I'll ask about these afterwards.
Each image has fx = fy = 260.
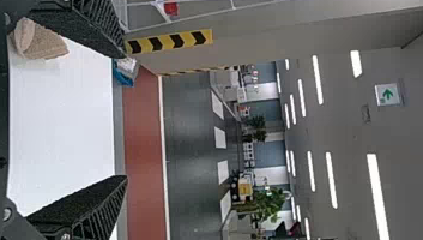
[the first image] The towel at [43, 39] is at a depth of 0.37 metres.
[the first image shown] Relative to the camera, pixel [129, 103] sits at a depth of 2.39 metres.
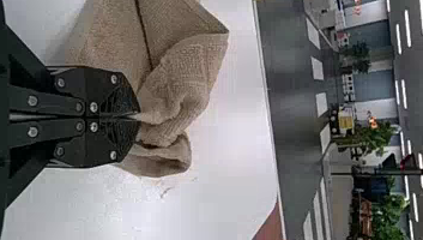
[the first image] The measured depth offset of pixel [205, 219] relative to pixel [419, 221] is 2.14 metres.
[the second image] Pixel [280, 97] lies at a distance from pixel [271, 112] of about 0.51 metres.
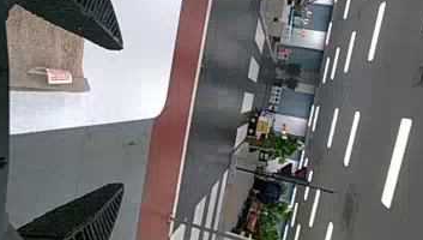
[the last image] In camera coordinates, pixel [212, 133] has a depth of 4.32 metres.
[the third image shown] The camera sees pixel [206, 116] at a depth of 3.83 metres.
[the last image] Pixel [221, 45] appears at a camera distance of 3.76 metres.
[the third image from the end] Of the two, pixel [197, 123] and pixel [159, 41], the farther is pixel [197, 123].
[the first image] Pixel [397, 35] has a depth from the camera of 2.27 metres.
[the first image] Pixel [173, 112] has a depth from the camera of 3.65 metres.
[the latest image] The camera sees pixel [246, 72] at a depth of 6.12 metres.
